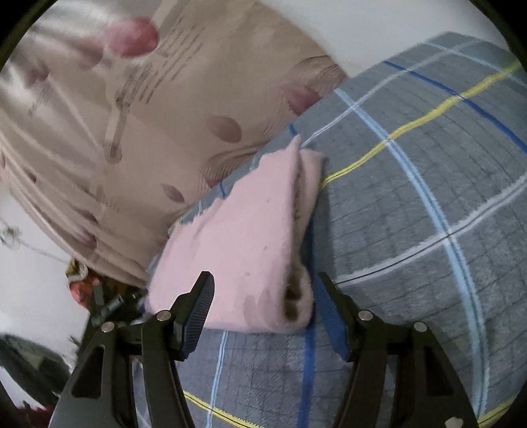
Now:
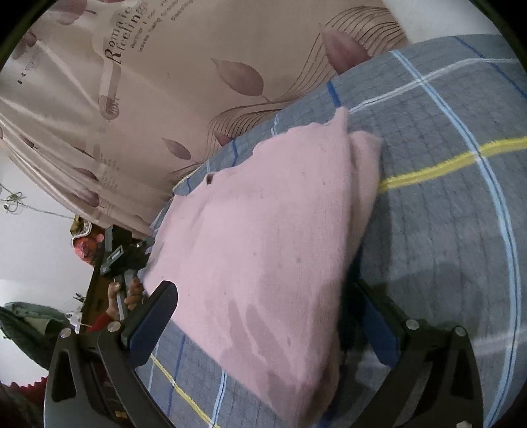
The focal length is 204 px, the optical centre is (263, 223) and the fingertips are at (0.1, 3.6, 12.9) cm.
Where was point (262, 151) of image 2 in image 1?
[242, 183]
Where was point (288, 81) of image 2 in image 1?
[260, 128]
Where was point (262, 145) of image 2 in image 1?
[242, 179]
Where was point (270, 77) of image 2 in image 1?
[247, 125]
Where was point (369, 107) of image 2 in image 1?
[317, 136]
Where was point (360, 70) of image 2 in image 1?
[312, 110]
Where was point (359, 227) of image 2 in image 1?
[307, 213]
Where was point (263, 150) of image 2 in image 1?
[243, 183]
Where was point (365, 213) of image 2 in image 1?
[310, 204]
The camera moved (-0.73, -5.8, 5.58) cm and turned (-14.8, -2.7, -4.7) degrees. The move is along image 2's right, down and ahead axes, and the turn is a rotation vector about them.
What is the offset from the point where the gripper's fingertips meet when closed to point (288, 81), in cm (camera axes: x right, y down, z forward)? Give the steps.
Match in image 1: (260, 128)
Lens distortion: too large to triangulate
Depth by eye ≈ 24.1 cm
Right of the camera ≈ 3.6 cm
Down from the camera ≈ -20.6 cm
Offset = (right, down, depth) - fingertips = (3.6, -20.6, 24.1) - (0.1, 3.6, 12.9) = (3.5, -24.2, 11.2) cm
Would the fingertips close on that exact spot? no
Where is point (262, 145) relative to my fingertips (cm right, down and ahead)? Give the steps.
Match in image 1: (242, 179)
Lens distortion: too large to triangulate
Depth by eye ≈ 25.3 cm
Right of the camera ≈ -0.1 cm
Down from the camera ≈ -10.2 cm
Offset = (right, down, depth) - fingertips = (-0.1, -10.2, 25.3) - (0.1, 3.6, 12.9) = (-0.2, -13.8, 12.4) cm
Would the fingertips close on that exact spot? no
